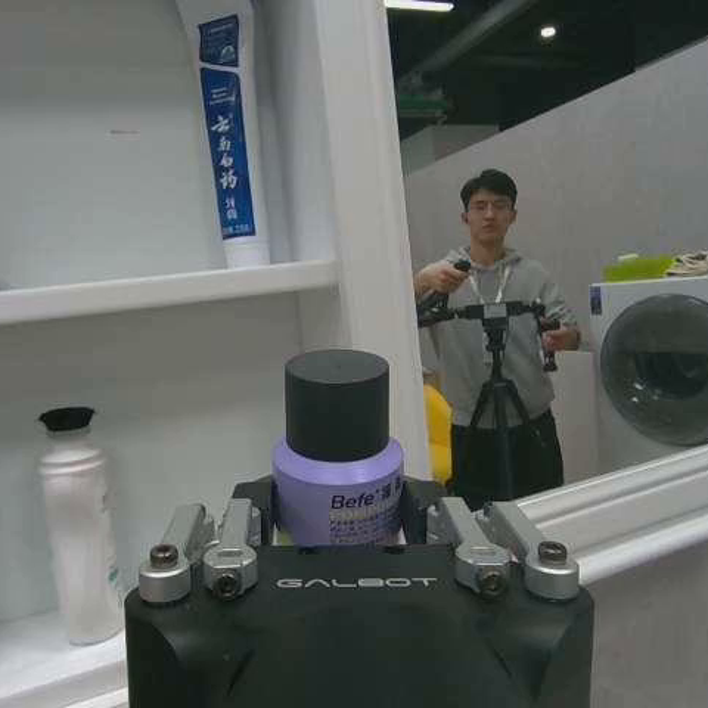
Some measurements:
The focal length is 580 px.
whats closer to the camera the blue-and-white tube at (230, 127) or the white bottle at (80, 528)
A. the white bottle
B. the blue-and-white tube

A

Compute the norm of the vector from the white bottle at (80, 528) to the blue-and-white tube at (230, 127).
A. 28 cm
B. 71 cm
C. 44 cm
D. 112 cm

A

